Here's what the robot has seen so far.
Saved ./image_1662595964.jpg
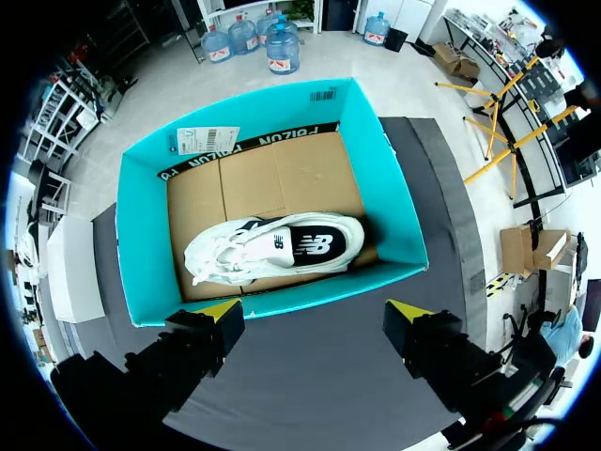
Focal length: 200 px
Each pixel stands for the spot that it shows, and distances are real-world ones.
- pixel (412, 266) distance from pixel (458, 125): 195 centimeters
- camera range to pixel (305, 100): 26 centimeters
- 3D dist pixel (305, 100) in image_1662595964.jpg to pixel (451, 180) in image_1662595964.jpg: 37 centimeters
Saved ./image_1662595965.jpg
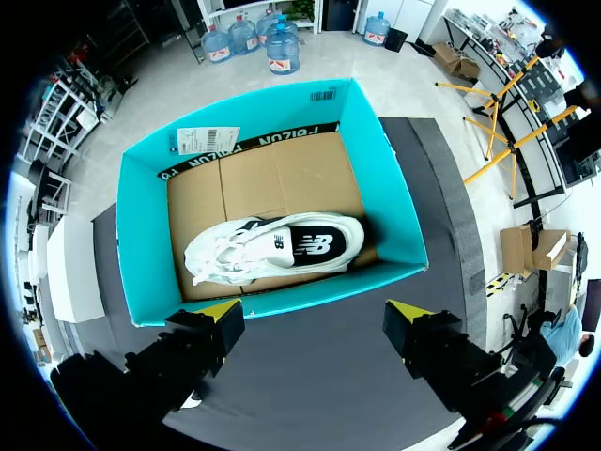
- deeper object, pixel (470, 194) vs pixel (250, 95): pixel (470, 194)
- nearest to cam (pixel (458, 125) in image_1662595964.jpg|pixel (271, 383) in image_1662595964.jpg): pixel (271, 383) in image_1662595964.jpg
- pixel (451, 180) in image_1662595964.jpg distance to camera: 38 centimeters
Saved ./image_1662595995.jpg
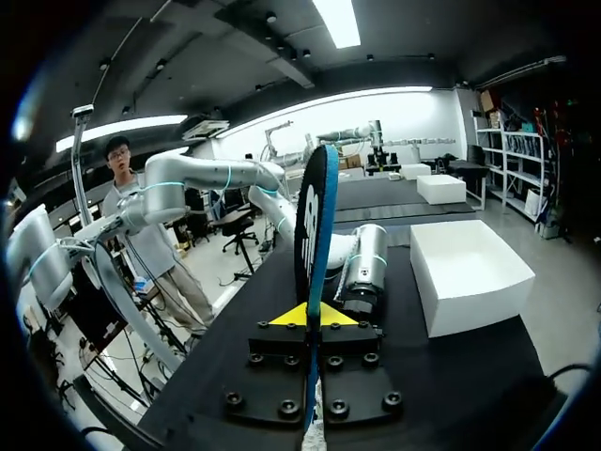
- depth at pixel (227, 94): 367 centimeters
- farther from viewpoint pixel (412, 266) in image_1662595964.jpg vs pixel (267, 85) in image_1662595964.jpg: pixel (267, 85) in image_1662595964.jpg
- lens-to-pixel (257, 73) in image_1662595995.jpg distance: 316 centimeters
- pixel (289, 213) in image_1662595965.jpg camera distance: 35 centimeters
